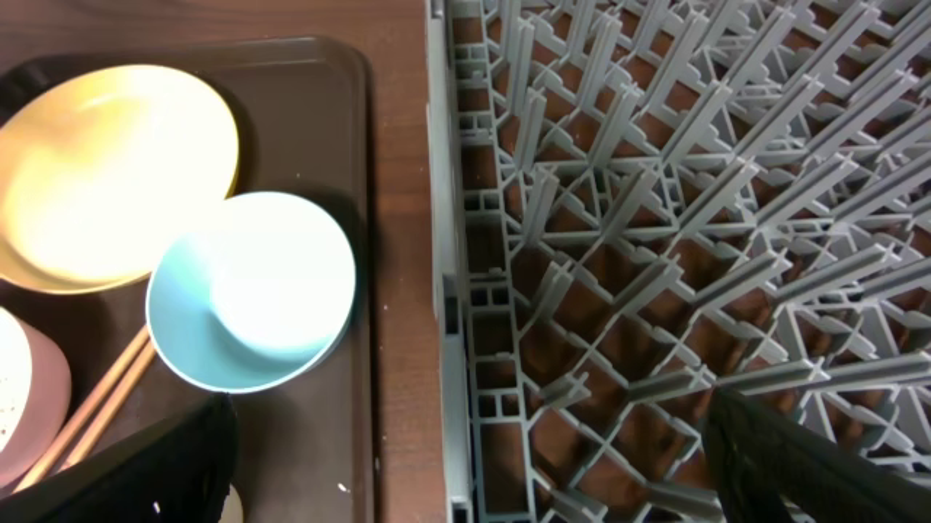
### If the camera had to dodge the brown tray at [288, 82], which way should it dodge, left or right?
right

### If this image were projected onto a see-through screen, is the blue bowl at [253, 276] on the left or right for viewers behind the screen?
right

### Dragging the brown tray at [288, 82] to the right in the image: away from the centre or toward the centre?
toward the centre

